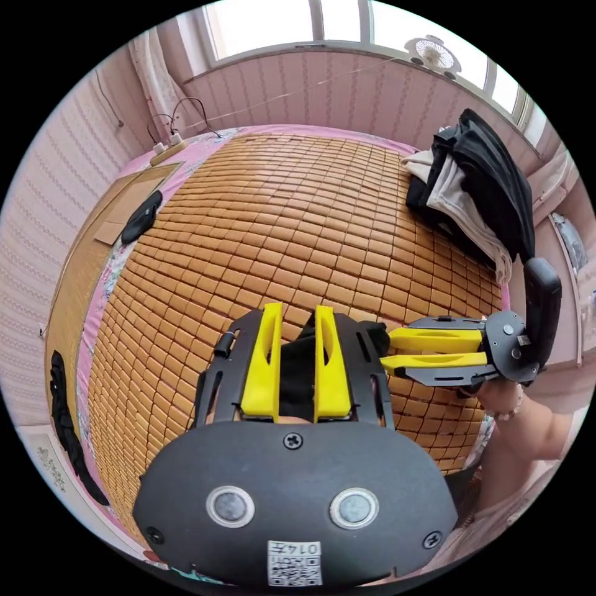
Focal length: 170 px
Input: The point at (294, 325) vs the point at (291, 460): is the first one nearer the camera?
(a) Yes
(b) No
Output: (b)
Input: The point at (402, 198) vs the point at (335, 393): is the first one nearer the camera?
(a) Yes
(b) No
Output: (b)
Input: From where this photo was taken, how far away is the point at (317, 453)?
(a) 85 millimeters
(b) 43 millimeters
(c) 21 millimeters
(d) 170 millimeters
Output: (b)
Input: Taking 28 millimeters as the threshold, is the point at (375, 429) beyond it from the camera?
(a) Yes
(b) No
Output: (a)
